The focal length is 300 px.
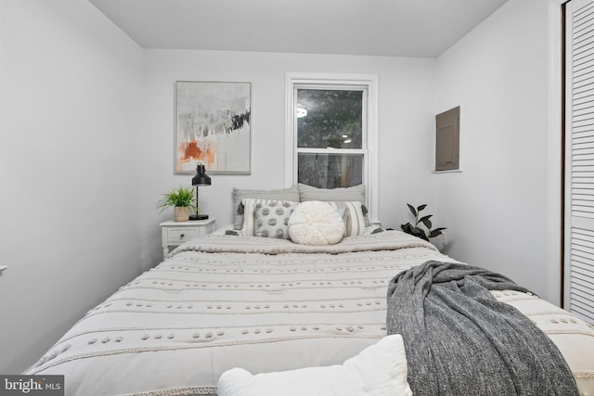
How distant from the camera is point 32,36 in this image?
1.78m

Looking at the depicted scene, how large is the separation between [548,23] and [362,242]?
1.85 metres

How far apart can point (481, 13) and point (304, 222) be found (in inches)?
88.0

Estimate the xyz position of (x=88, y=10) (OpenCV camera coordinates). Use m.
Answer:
(-1.57, -1.41, 2.27)

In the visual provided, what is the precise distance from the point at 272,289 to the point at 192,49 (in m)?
2.82

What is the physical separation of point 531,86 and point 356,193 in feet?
4.83

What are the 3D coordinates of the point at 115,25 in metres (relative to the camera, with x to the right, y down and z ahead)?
(-1.57, -1.50, 2.62)

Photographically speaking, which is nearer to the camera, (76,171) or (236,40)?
(76,171)

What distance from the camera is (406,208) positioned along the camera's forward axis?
3.30 metres

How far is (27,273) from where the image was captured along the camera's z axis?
5.78 ft

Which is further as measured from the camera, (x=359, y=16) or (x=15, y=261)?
(x=359, y=16)

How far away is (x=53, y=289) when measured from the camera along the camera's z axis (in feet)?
6.43

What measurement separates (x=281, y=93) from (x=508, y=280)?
8.51 feet

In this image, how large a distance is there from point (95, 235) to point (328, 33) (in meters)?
2.61

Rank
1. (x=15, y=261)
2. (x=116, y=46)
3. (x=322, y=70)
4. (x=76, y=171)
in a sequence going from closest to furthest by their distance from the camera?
(x=15, y=261) → (x=76, y=171) → (x=116, y=46) → (x=322, y=70)

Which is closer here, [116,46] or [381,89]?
[116,46]

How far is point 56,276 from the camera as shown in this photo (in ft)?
6.50

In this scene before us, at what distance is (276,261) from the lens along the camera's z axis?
1629 millimetres

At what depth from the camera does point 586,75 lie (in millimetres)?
1774

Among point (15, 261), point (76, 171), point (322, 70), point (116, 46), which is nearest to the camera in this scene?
point (15, 261)

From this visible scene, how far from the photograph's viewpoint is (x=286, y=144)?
316 centimetres

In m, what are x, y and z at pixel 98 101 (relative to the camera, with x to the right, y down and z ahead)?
(-1.57, -0.77, 2.40)

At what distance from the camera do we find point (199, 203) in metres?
3.11
